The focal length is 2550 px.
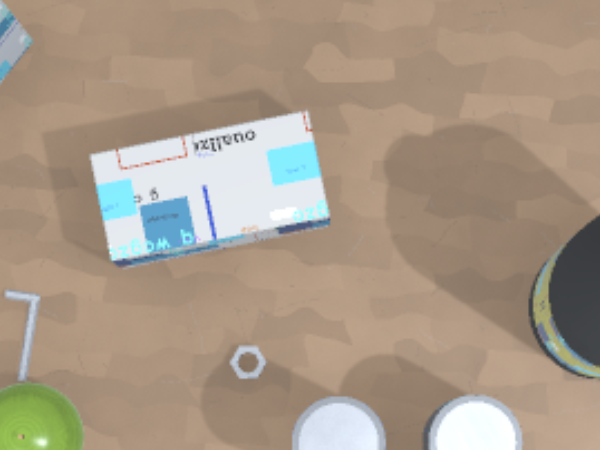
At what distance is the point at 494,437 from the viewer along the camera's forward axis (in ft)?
4.690

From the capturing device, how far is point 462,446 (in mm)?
1430

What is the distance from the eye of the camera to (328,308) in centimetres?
157.2

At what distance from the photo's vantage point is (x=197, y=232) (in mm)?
1504

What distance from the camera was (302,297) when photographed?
61.91 inches

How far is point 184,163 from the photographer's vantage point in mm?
1508

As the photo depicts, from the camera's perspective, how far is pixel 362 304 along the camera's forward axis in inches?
61.87
